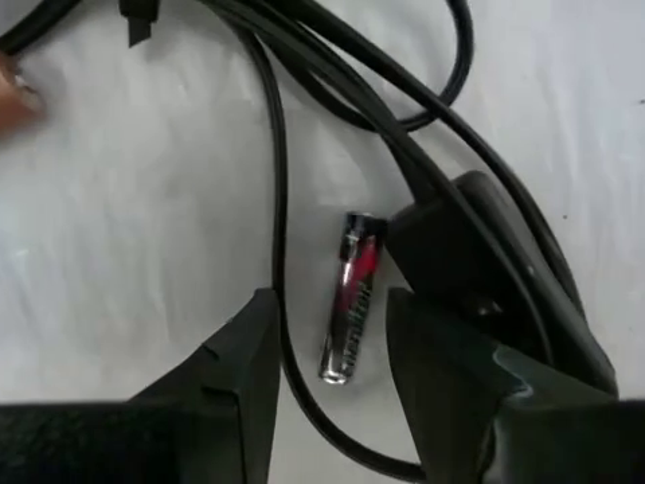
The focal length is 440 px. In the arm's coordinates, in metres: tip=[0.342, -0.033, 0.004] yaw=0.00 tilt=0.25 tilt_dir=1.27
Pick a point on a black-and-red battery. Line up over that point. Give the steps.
Black-and-red battery: at (350, 296)
Where the gripper would land: (333, 305)
Gap right in the picture ≈ 0.004 m
Gap up in the picture ≈ 0.003 m
Picture right, in the arm's axes = (cos(yaw), sin(yaw)) = (cos(0.00), sin(0.00)) = (1.000, 0.000)
Picture up, in the arm's axes = (-sin(yaw), cos(yaw)) = (0.000, 1.000)
Move = gap right × picture right + gap up × picture up = 0.004 × (1.000, 0.000) + 0.003 × (0.000, 1.000) = (0.004, 0.003) m
New position = tip + move = (0.342, -0.033) + (0.004, 0.003) = (0.346, -0.030) m
Distance to move = √(0.004² + 0.003²) = 0.005 m
Lined up before the move (within 0.02 m)? 0.005 < 0.02, so yes
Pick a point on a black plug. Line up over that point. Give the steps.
Black plug: at (479, 262)
Where the gripper would land: (333, 305)
Gap right in the picture ≈ 0.030 m
Gap up in the picture ≈ 0.015 m
Picture right, in the arm's axes = (cos(yaw), sin(yaw)) = (cos(0.00), sin(0.00)) = (1.000, 0.000)
Picture up, in the arm's axes = (-sin(yaw), cos(yaw)) = (0.000, 1.000)
Move = gap right × picture right + gap up × picture up = 0.030 × (1.000, 0.000) + 0.015 × (0.000, 1.000) = (0.030, 0.015) m
New position = tip + move = (0.342, -0.033) + (0.030, 0.015) = (0.372, -0.018) m
Distance to move = √(0.030² + 0.015²) = 0.034 m
Lined up before the move (within 0.02 m)? 0.034 ≥ 0.02, so no
